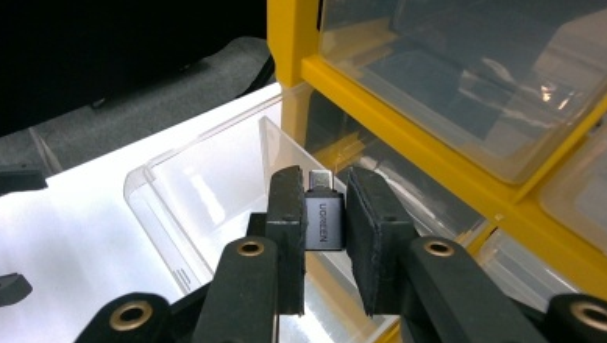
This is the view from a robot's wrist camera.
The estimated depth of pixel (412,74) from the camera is 6 in.
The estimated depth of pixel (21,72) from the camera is 40 in.
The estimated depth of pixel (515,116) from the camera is 5 in.
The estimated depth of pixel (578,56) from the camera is 4 in.
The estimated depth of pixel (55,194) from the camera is 15 in.
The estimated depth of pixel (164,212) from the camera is 5 in.
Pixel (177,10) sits 48 in from the camera.
